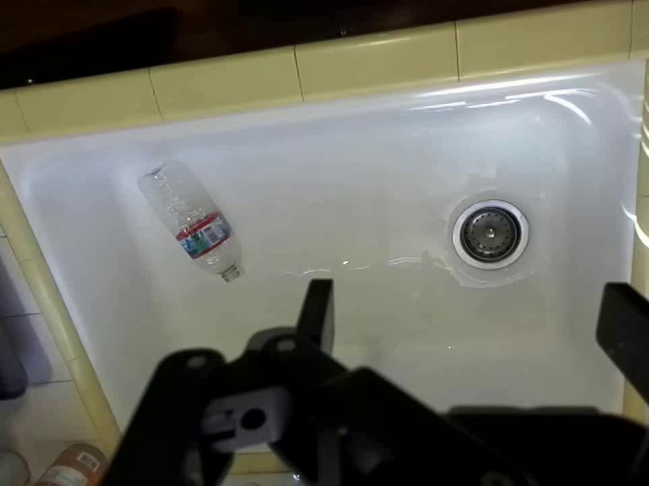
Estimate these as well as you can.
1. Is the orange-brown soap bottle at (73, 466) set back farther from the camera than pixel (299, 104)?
yep
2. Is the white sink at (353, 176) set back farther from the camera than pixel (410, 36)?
yep
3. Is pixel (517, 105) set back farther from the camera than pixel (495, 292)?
nope
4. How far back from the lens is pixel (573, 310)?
68.5 cm
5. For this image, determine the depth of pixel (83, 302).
71.0 cm
